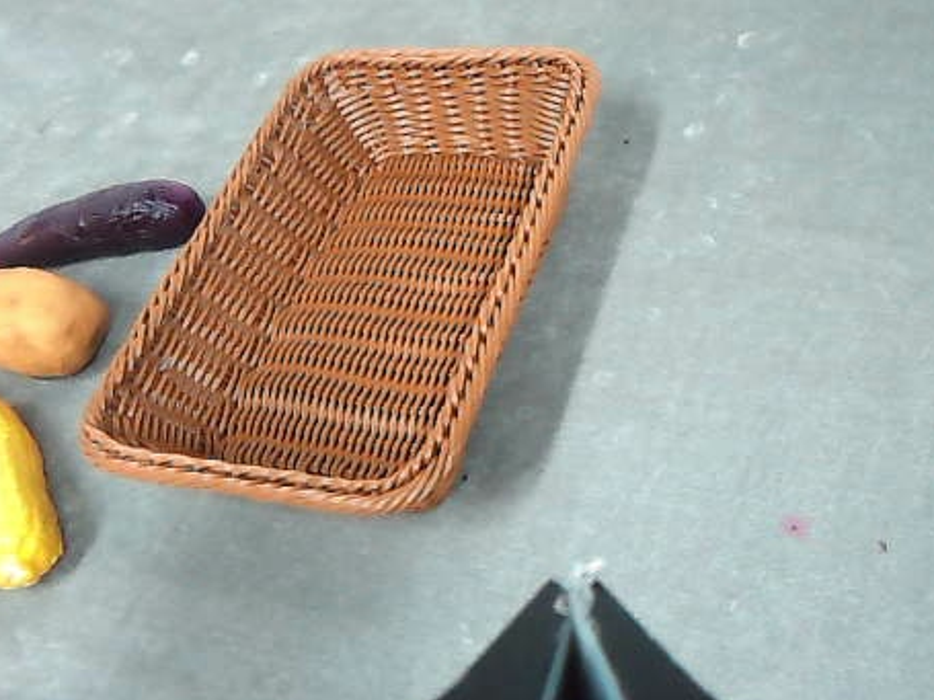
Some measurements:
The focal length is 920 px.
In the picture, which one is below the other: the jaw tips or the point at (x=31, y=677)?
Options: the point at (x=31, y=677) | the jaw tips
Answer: the point at (x=31, y=677)
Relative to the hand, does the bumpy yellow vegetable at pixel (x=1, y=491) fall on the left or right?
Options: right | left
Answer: left
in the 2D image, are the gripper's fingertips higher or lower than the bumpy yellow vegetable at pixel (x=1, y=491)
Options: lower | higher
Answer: lower
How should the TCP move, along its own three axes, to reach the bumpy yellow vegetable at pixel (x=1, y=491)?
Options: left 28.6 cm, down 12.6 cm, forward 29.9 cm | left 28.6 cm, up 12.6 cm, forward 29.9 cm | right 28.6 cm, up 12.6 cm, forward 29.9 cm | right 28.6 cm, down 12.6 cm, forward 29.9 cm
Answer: left 28.6 cm, down 12.6 cm, forward 29.9 cm
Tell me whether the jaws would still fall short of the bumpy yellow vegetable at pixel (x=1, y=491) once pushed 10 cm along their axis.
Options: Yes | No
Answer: Yes
